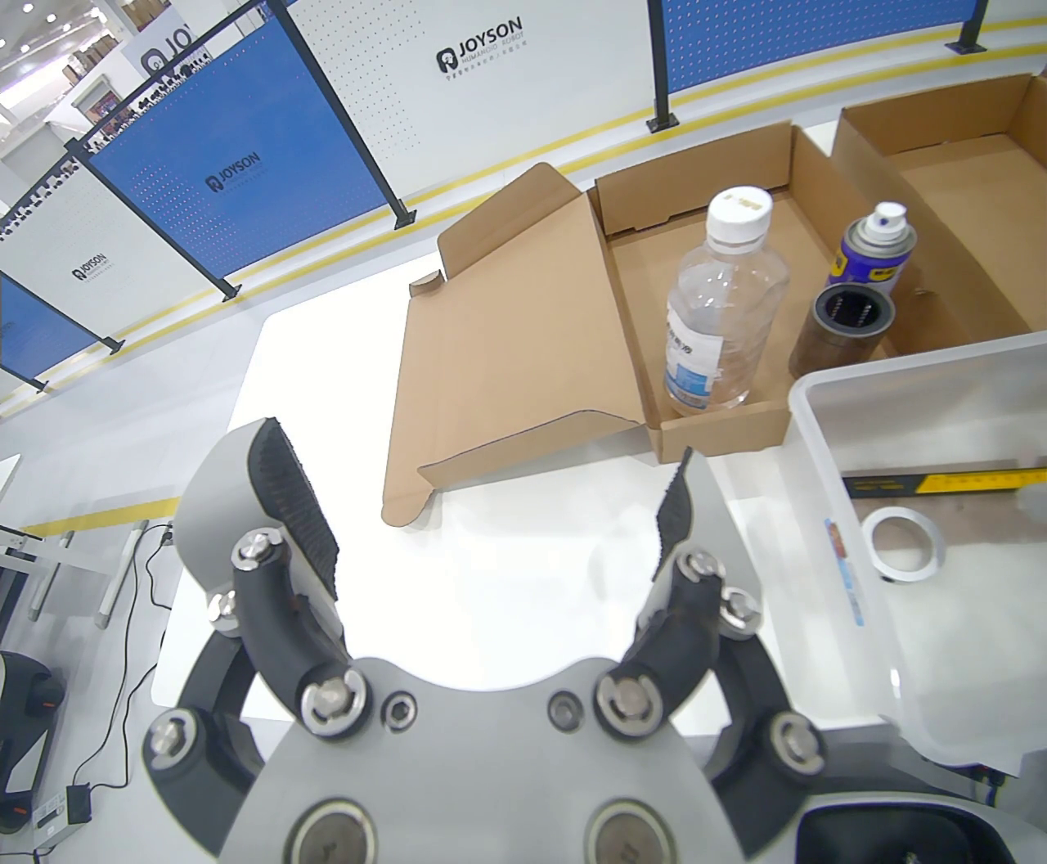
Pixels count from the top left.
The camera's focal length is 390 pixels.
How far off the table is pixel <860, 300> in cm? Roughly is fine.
~7 cm.
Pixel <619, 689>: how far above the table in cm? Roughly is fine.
~26 cm.
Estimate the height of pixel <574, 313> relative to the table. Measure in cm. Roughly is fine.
~6 cm.
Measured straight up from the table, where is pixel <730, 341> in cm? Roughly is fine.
~11 cm.
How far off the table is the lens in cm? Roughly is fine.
~34 cm.
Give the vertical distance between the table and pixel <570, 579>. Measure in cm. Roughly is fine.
~0 cm.
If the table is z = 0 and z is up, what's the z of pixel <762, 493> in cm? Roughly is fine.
~0 cm.
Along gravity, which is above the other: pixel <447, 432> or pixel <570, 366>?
Pixel <570, 366>.
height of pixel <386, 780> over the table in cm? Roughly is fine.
~28 cm.
